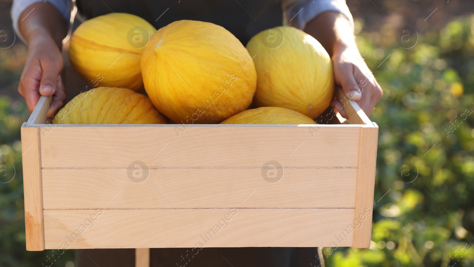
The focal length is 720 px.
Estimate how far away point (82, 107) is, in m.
1.003
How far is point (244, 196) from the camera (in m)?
0.927
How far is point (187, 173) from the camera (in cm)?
91.4
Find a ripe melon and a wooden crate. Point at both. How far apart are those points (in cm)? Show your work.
Ripe melon: pixel (197, 73), depth ≈ 97.2 cm
Wooden crate: pixel (198, 185), depth ≈ 92.1 cm
Gap across the image ≈ 14.7 cm
Depth gap = 97.2 - 92.1 = 5.1 cm
Distance = √(gap across the image² + depth gap²) = √(14.7² + 5.1²) = 15.6 cm
